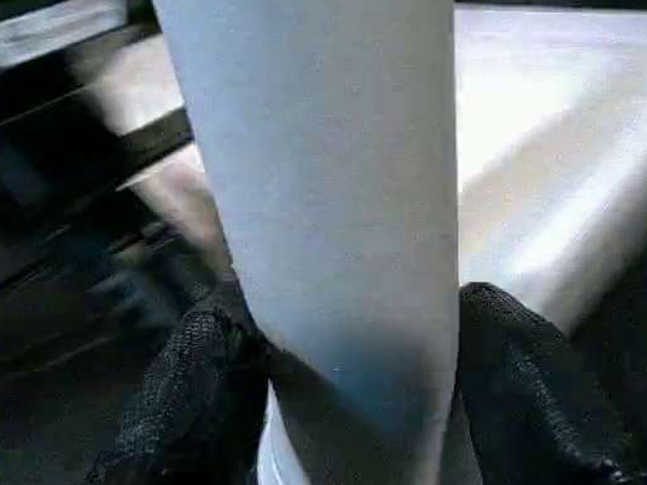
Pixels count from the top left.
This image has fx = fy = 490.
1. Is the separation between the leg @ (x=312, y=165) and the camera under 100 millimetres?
Yes
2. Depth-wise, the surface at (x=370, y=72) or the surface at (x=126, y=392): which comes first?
The surface at (x=370, y=72)
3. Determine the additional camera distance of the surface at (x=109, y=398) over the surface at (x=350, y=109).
174 millimetres
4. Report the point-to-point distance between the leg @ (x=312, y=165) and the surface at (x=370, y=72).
12 millimetres
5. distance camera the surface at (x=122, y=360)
249 millimetres
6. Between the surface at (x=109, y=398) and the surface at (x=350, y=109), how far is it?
222 millimetres
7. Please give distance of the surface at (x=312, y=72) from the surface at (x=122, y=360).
233 millimetres
